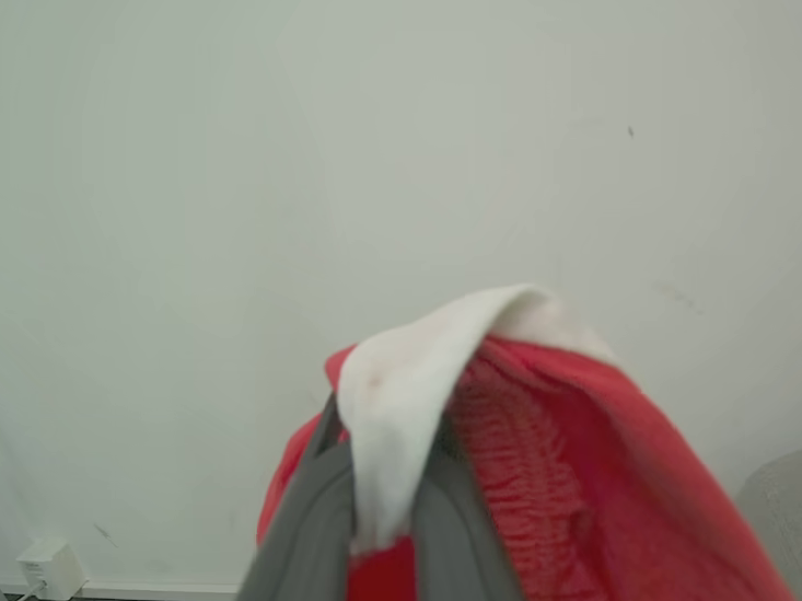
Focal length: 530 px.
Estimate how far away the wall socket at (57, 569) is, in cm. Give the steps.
Physical span ~ 10.2 cm
Edge pixels: (26, 582), (79, 561)
Span in pixels = sqrt((79 - 26)**2 + (582 - 561)**2) = 57 px
Distance = focal length * physical span / span in pixels = 530 * 10.2 / 57 = 94.8 cm
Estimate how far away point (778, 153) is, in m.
0.440
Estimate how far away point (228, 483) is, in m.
0.768
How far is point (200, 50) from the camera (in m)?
0.546
